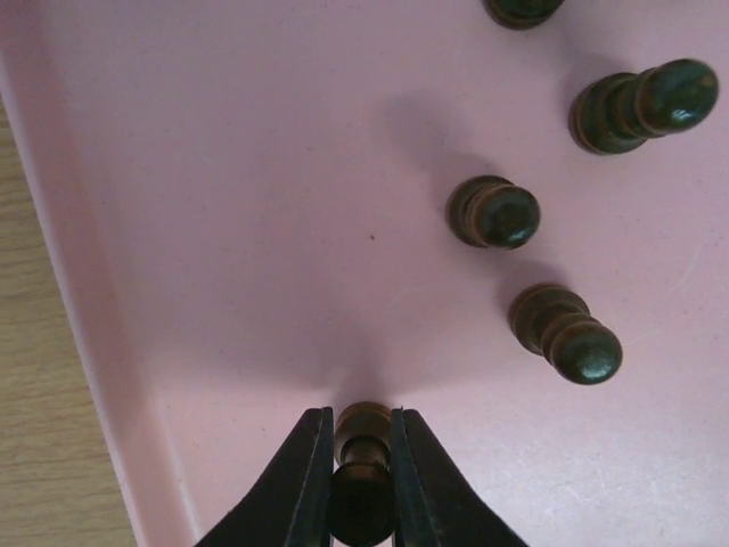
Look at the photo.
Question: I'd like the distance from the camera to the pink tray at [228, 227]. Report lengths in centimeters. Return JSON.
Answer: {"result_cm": 10}

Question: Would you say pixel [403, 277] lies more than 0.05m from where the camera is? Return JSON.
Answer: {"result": true}

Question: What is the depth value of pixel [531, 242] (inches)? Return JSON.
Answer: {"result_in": 4}

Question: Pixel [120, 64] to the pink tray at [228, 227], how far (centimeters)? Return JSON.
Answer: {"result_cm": 4}

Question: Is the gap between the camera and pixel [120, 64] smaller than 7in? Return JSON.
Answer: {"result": true}

